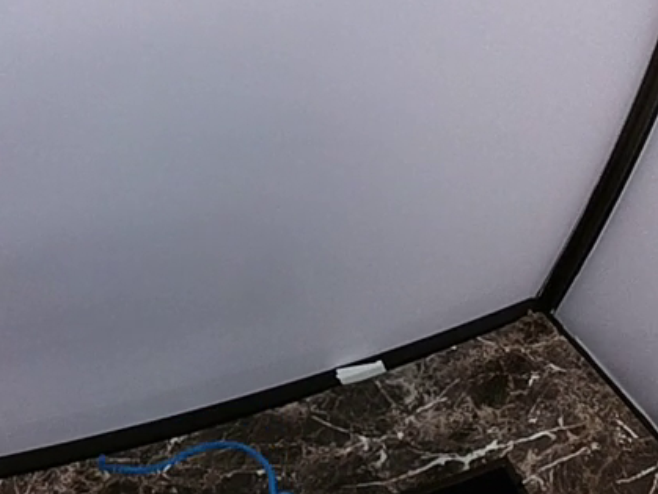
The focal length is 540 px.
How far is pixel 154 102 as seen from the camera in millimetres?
332

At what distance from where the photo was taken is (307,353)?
0.600m

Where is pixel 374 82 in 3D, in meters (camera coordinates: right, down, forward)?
(0.037, -0.130, 0.412)

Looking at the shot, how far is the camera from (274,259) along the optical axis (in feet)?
1.573

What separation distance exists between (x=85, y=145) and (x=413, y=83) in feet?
0.866

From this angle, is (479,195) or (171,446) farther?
(479,195)

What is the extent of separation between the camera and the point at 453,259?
2.063ft

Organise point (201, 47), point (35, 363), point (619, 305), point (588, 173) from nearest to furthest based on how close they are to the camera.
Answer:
1. point (201, 47)
2. point (35, 363)
3. point (588, 173)
4. point (619, 305)

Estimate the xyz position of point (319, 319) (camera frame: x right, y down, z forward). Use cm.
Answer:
(-1.0, 7.7, 57.0)

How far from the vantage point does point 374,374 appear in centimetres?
63.6

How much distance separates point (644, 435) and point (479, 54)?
1.778ft

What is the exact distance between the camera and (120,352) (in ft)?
1.488

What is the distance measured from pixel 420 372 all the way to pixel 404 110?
338 mm

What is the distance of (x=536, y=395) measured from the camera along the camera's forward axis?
2.115 ft

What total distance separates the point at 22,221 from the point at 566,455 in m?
0.618

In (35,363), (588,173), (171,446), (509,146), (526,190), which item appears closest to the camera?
(35,363)

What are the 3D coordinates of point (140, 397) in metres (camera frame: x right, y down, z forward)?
(-0.188, 0.153, 0.506)

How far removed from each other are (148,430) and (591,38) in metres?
0.633

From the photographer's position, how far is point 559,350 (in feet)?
2.359

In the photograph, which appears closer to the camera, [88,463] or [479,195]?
[88,463]

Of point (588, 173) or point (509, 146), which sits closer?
point (509, 146)

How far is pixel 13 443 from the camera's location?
1.488 feet

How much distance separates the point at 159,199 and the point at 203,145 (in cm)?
5.3
